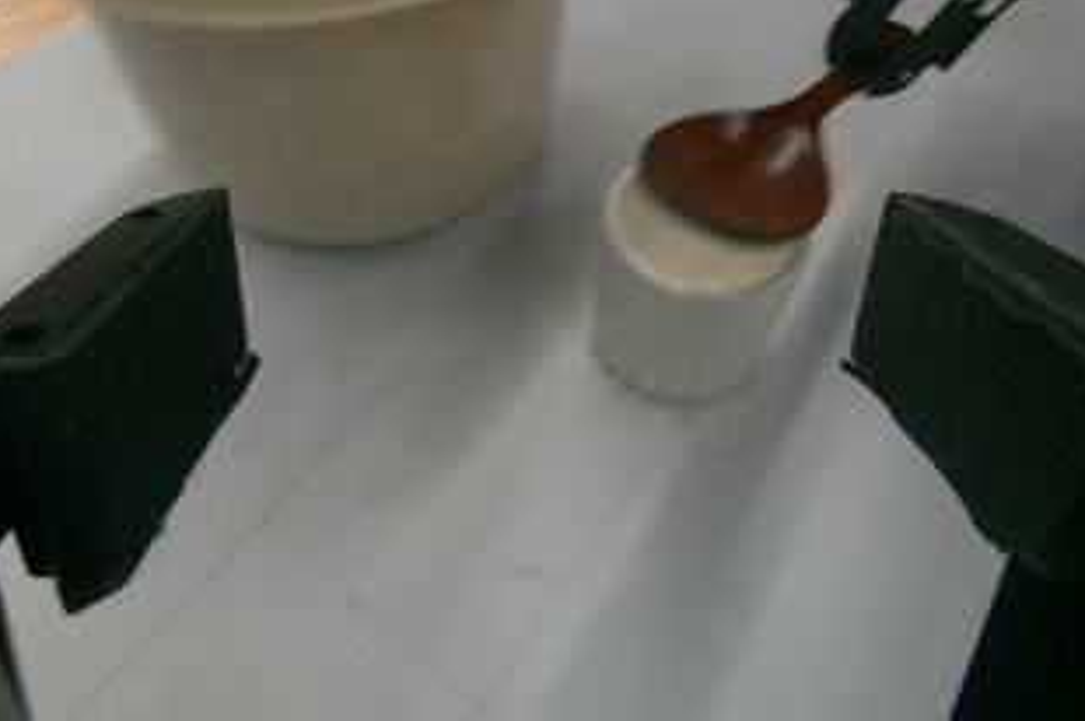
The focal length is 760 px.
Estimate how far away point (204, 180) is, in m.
0.29
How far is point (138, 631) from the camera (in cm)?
23.1
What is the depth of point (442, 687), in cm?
22.2
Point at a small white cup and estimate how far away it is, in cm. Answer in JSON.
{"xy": [694, 288], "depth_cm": 22.1}
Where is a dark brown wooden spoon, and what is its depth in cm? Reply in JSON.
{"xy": [729, 162], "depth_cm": 23.4}
